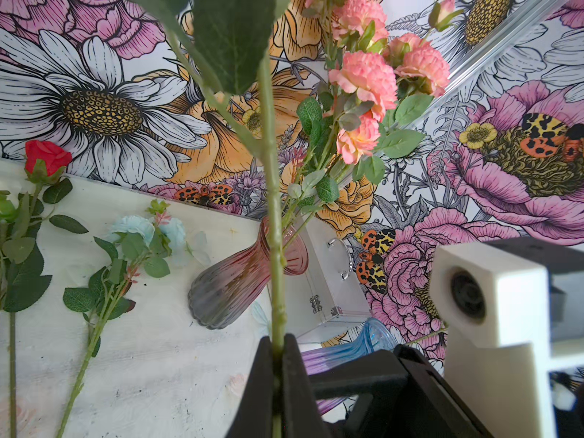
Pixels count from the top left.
The real-world distance between the surface at 284,369 and the pink-grey vase at 240,273 is approximately 32.7 cm.
In the real scene, the surface at 410,45 and the surface at 499,307 are separated by 41.2 cm, point to point.
The distance from the camera to the pink-grey vase at 240,273 comes out to 39.1 cm.
Of the surface at 218,227 and the surface at 348,162, the camera is farther from the surface at 218,227.
